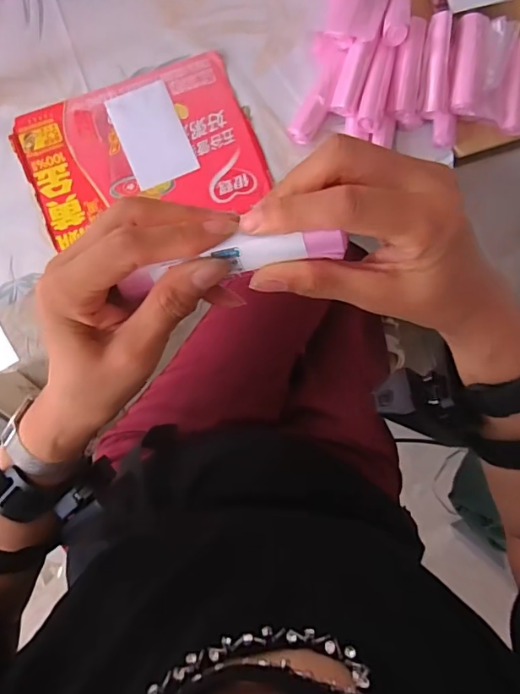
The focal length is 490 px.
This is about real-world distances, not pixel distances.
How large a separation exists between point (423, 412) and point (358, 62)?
0.462m

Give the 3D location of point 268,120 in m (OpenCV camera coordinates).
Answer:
(0.010, -0.291, 0.609)

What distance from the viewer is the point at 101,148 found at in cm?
58.4

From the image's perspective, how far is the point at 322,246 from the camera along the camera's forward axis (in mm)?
227

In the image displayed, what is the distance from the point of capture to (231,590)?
0.280m

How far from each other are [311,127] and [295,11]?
0.552ft

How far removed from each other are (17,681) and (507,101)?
29.35 inches

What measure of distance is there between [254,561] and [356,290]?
0.170 m

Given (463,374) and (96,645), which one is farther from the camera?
(463,374)

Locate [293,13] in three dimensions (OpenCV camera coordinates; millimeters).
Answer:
(44, -438, 615)

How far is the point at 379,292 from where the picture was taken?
24.5cm

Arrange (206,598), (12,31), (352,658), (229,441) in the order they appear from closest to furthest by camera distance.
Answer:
(352,658)
(206,598)
(229,441)
(12,31)

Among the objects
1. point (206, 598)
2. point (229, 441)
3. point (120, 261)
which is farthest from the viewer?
point (229, 441)

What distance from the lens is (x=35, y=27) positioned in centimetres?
57.2

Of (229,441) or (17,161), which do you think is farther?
(17,161)

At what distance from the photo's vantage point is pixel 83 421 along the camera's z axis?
0.268m

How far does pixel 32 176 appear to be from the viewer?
0.574 m

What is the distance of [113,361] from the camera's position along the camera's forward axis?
9.38 inches

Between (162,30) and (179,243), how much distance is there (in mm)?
534

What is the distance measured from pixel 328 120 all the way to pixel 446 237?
460mm

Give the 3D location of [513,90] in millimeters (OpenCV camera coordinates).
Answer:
(323, -330, 624)

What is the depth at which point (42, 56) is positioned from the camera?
1.881 feet

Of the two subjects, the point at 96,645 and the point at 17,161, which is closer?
the point at 96,645
